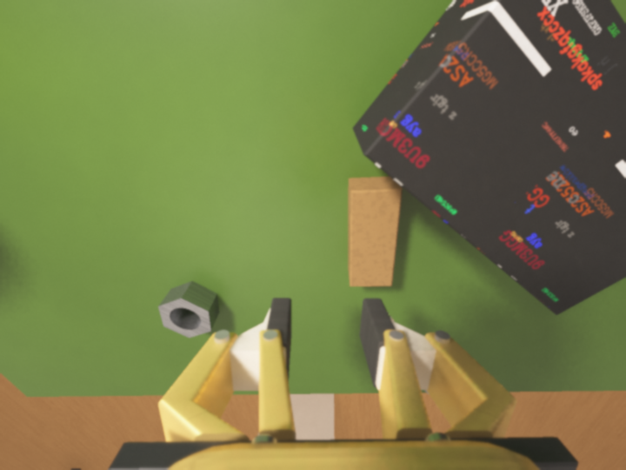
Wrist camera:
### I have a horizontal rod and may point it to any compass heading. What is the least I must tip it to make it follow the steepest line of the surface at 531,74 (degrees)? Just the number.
0

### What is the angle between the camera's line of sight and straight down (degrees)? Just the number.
31

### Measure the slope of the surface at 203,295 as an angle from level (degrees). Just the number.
90

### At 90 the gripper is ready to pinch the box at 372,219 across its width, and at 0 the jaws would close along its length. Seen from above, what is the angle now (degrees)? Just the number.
85

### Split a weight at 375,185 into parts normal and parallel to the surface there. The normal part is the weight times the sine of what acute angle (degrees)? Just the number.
1

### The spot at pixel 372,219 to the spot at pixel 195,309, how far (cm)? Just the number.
12.5

